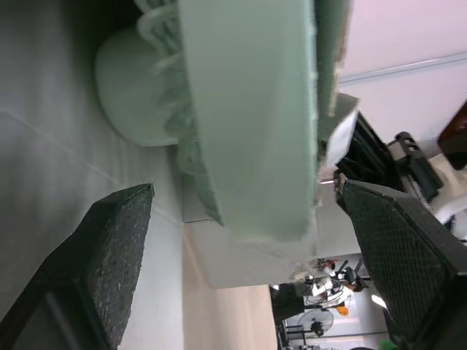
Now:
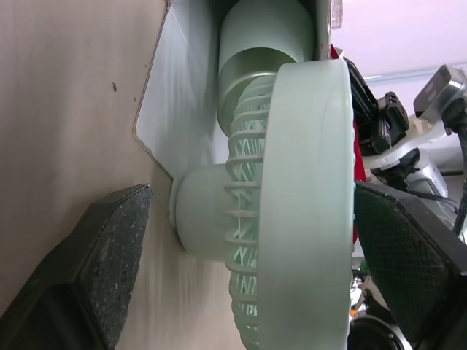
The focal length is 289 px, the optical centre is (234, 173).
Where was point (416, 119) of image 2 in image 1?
[452, 177]
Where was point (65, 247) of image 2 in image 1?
on the gripper
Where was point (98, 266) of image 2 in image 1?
on the gripper
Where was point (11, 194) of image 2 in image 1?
out of view
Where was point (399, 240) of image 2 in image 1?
on the gripper
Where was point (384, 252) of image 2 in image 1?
on the gripper
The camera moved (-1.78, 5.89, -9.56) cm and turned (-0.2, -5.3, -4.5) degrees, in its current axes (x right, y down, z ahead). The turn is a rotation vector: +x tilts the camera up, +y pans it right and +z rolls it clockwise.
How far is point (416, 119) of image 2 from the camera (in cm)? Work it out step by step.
Match in image 1: (452, 177)
Lens distortion: small
Corrected for the turn = (452, 177) rotated by (0.2, 5.3, 4.5) degrees = (496, 196)
Parallax in x = 496 − 416 = 80 px
Pixels from centre = 496 − 234 = 262 px
Depth = (focal length × move right − pixels from centre × move ahead) ÷ parallax = (289 × (-1.78) − 262 × (-9.56)) ÷ 80 = (-514.42 − (-2504.72)) ÷ 80 = 1990.3 ÷ 80 = 24.9 cm
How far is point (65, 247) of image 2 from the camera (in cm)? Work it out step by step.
Match in image 1: it moves with the camera, so can't triangulate
Depth by eye ≈ 6.6 cm
